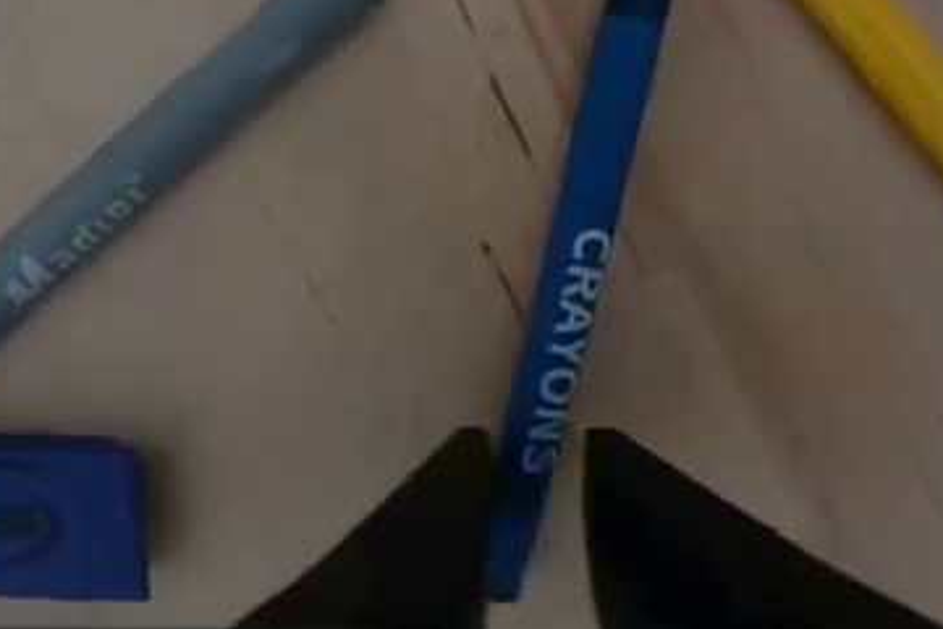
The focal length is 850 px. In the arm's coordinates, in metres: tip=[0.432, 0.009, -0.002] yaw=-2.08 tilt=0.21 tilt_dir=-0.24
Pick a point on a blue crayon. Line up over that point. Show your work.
Blue crayon: pixel (567, 318)
Going straight down, the gripper lands at: (552, 475)
Offset right in the image ≈ 0.001 m
Offset up in the image ≈ 0.021 m
Image right, in the arm's axes = (cos(yaw), sin(yaw)) = (cos(-2.08), sin(-2.08)) = (-0.487, -0.873)
Image up, in the arm's axes = (-sin(yaw), cos(yaw)) = (0.873, -0.487)
Move = offset right × image right + offset up × image up = 0.001 × (-0.487, -0.873) + 0.021 × (0.873, -0.487) = (0.018, -0.011) m
Goal = tip + move = (0.432, 0.009) + (0.018, -0.011) = (0.450, -0.002) m
Distance to move = √(0.018² + (-0.011)²) = 0.021 m
Already lined up (within 0.02 m)? 0.021 ≥ 0.02, so no
